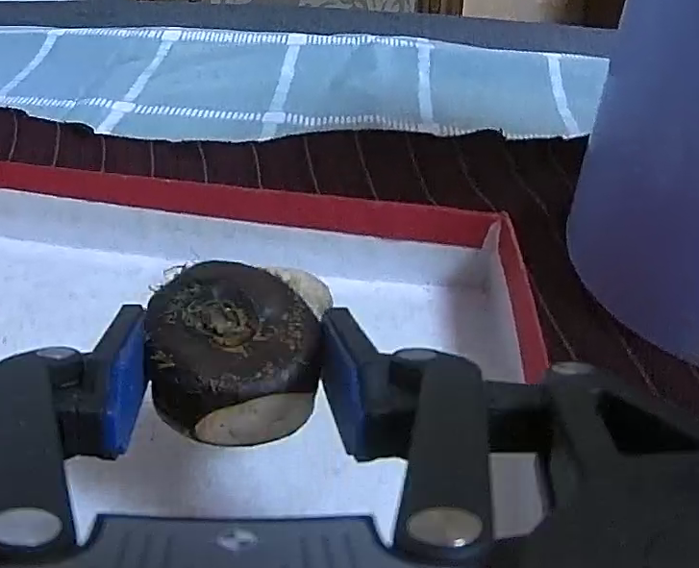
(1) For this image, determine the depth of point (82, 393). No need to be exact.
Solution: 10 cm
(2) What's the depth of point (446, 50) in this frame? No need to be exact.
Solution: 48 cm
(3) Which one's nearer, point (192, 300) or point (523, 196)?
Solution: point (192, 300)
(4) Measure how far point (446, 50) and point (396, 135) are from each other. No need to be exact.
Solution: 15 cm
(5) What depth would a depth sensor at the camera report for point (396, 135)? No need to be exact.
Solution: 36 cm
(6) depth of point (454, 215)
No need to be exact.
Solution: 27 cm
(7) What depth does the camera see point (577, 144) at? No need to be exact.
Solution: 38 cm
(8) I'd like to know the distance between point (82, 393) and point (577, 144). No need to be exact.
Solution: 34 cm
